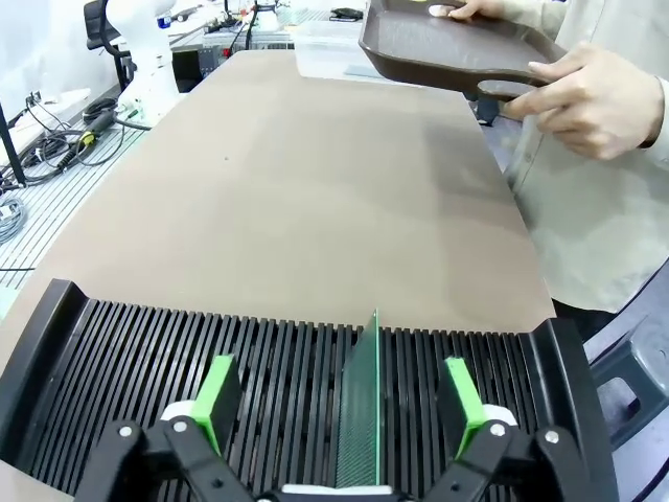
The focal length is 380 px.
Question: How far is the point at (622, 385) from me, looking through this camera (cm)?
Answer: Around 116.0 centimetres

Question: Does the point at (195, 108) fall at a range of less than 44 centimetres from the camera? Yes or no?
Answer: No

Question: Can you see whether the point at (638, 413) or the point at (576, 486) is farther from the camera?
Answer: The point at (638, 413)

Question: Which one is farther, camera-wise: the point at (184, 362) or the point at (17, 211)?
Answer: The point at (17, 211)

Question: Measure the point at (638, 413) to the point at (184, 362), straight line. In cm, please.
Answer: Around 125.4 centimetres

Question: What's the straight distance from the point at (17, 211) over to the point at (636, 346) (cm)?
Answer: Around 168.4 centimetres

